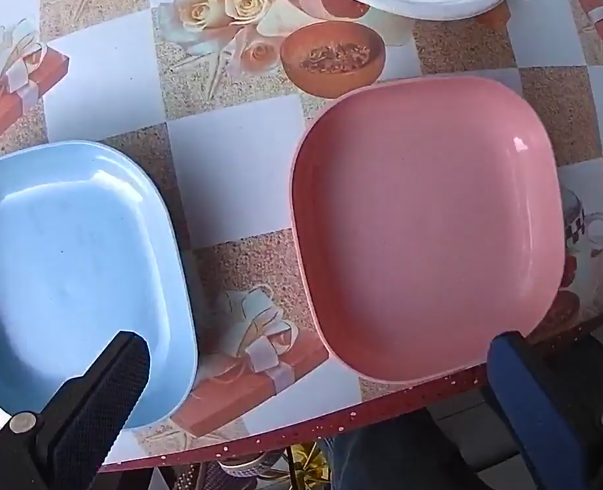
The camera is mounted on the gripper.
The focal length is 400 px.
> The spot at column 579, row 200 or the spot at column 389, row 27: which one is farther away from the camera?
The spot at column 579, row 200.
> Based on this photo, what's the distance between the spot at column 556, row 5 and the spot at column 513, row 178?
12.5 cm.
> What's the depth of the spot at column 355, row 264 in this frame?
20.0 cm.
